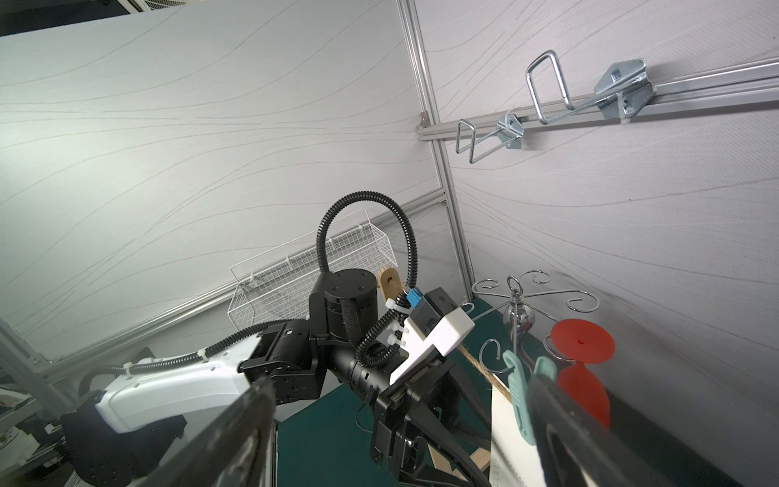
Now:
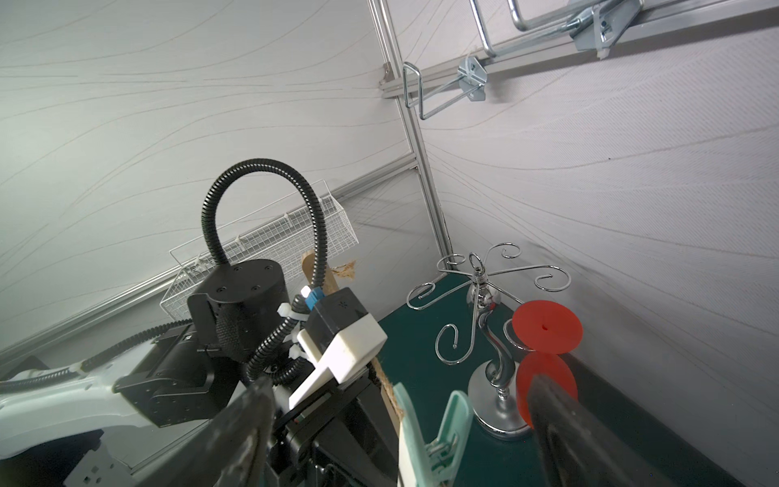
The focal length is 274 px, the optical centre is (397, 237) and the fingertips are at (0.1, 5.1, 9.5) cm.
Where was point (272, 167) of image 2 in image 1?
[377, 197]
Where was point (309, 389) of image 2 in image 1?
[414, 363]
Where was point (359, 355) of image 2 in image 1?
[460, 333]
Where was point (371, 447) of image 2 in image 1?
[454, 418]
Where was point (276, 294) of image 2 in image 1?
[373, 295]
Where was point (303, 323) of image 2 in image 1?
[402, 314]
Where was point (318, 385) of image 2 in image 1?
[420, 359]
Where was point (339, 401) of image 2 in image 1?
[433, 375]
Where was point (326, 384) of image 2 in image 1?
[426, 359]
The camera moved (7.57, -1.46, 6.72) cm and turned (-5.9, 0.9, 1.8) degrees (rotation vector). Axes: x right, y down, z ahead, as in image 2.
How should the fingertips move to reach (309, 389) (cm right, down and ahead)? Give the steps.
Same point in image 1: (414, 363)
Lens distortion: small
Corrected for the turn = (414, 363) rotated by (5.9, -0.9, -1.8) degrees = (412, 330)
Shift in x = 412 - 309 = 103 px
Pixels from centre = 412 - 397 = 15 px
Depth = (focal length * move right - pixels from centre * move ahead) / shift = (274 * 7.57 - 15 * 6.72) / 103 = (2074.18 - 100.8) / 103 = 1973.38 / 103 = 19.2 cm
Right of the camera ~ -6.2 cm
Down from the camera ~ 10.0 cm
From the fingertips = (right, down, depth) - fingertips = (-6.2, 10.0, 19.2) - (0.1, 5.1, 9.5) = (-6.3, 4.9, 9.7) cm
Between the fingers? no
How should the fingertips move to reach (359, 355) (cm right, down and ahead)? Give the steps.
Same point in image 1: (460, 333)
Lens distortion: small
Corrected for the turn = (460, 333) rotated by (5.9, -0.9, -1.8) degrees = (456, 300)
Shift in x = 456 - 359 = 97 px
Pixels from centre = 456 - 397 = 59 px
Depth = (focal length * move right - pixels from centre * move ahead) / shift = (274 * 7.57 - 59 * 6.72) / 97 = (2074.18 - 396.48) / 97 = 1677.7 / 97 = 17.3 cm
Right of the camera ~ -2.4 cm
Down from the camera ~ 6.9 cm
From the fingertips = (right, down, depth) - fingertips = (-2.4, 6.9, 17.3) - (0.1, 5.1, 9.5) = (-2.5, 1.8, 7.8) cm
Between the fingers? no
